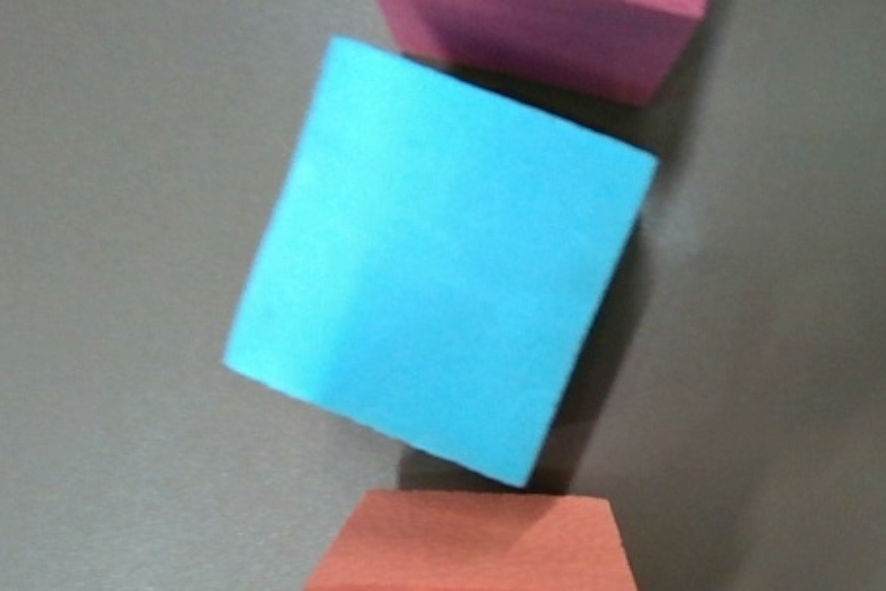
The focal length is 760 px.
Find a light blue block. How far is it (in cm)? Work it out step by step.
Pixel: (449, 230)
Edge pixels: (366, 424), (497, 96)
Apparent size = √((497 - 366)² + (424 - 96)²) = 353 px
Physical size ≈ 6.0 cm
Distance = focal length · physical size / apparent size = 760 · 6.0 / 353 = 12.9 cm
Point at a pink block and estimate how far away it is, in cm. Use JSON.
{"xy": [587, 12], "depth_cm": 13.0}
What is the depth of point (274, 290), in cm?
13.2
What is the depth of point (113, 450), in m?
0.20
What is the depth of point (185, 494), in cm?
19.7
